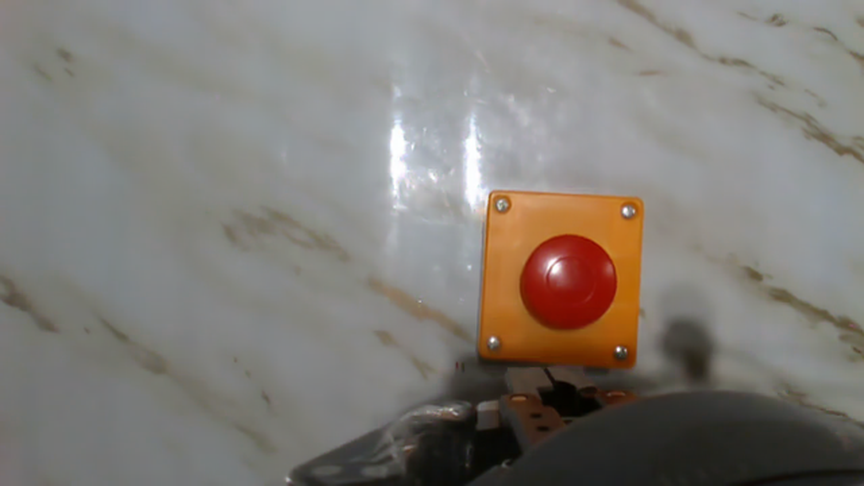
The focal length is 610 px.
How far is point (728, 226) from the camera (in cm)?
34.5
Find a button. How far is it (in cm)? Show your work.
Position in the image: (570, 281)
Endpoints: (520, 282), (616, 282)
Size in the image = 616 - 520 = 96 px
Actual size ~ 4.1 cm
Distance from the camera = focal length * actual size / size in the image = 610 * 4.1 / 96 = 26.1 cm
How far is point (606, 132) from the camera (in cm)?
34.9
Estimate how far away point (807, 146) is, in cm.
34.4
